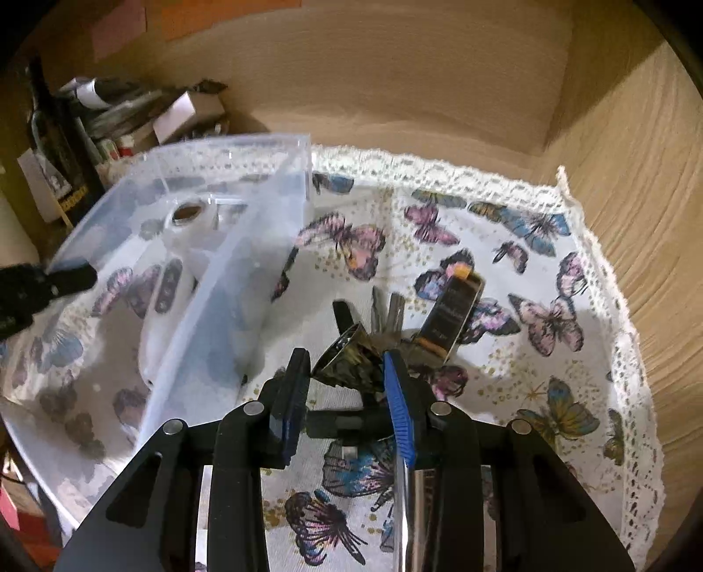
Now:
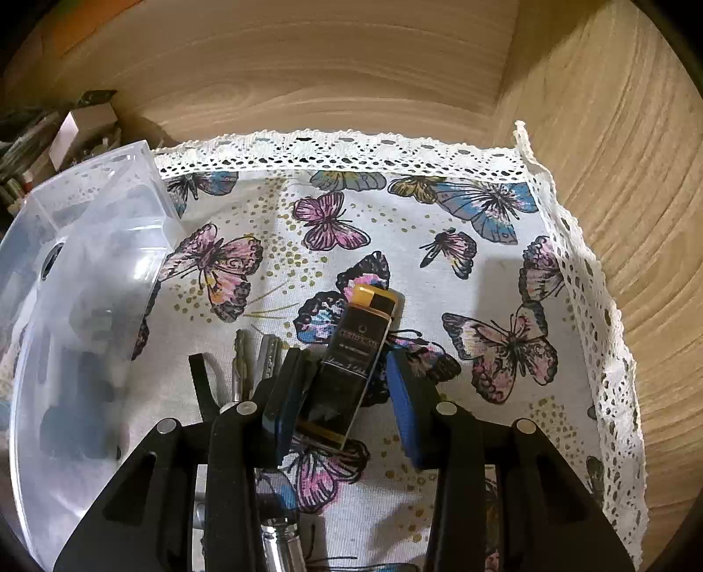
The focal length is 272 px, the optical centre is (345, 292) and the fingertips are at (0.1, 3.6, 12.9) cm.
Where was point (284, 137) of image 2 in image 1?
[393, 157]
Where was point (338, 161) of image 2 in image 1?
[432, 183]
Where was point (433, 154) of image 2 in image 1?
[499, 186]
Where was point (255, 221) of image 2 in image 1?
[375, 216]
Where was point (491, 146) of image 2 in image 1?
[539, 183]
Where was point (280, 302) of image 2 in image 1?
[402, 273]
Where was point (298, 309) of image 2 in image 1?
[415, 279]
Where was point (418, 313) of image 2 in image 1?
[493, 291]
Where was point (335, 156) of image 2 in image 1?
[430, 179]
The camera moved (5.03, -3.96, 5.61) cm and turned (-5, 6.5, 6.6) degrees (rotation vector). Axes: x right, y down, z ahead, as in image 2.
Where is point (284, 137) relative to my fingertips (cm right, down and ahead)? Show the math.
In image 1: (393, 157)
Lens distortion: too large to triangulate
Depth ≈ 18.2 cm
Right of the camera ≈ -4.7 cm
Down from the camera ≈ -11.9 cm
Offset = (right, down, depth) − fingertips = (-4.7, -11.9, 18.2) − (0.1, 3.6, 12.9) = (-4.8, -15.5, 5.3) cm
Is that point where the fingertips would close? no
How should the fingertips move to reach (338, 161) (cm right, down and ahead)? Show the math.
In image 1: (432, 183)
Lens distortion: too large to triangulate
Depth ≈ 19.0 cm
Right of the camera ≈ -0.5 cm
Down from the camera ≈ -9.9 cm
Offset = (right, down, depth) − fingertips = (-0.5, -9.9, 19.0) − (0.1, 3.6, 12.9) = (-0.6, -13.5, 6.1) cm
Is that point where the fingertips would close? no
